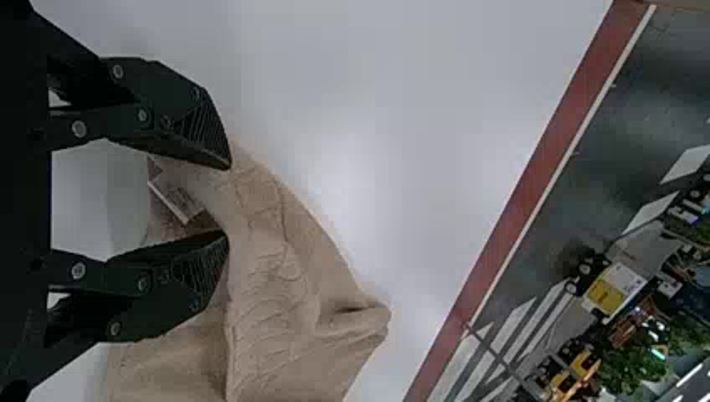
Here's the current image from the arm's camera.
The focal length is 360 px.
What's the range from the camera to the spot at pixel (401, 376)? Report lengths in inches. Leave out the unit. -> 26
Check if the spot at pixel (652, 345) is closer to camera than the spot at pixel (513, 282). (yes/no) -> no
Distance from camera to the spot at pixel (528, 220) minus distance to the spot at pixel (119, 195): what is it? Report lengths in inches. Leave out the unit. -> 107
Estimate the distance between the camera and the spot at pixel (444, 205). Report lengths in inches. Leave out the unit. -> 16
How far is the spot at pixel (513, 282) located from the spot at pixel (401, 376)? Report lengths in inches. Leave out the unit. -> 134
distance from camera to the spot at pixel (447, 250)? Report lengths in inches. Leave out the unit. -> 19
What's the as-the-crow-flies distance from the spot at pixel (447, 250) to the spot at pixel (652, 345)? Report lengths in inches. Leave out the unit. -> 439
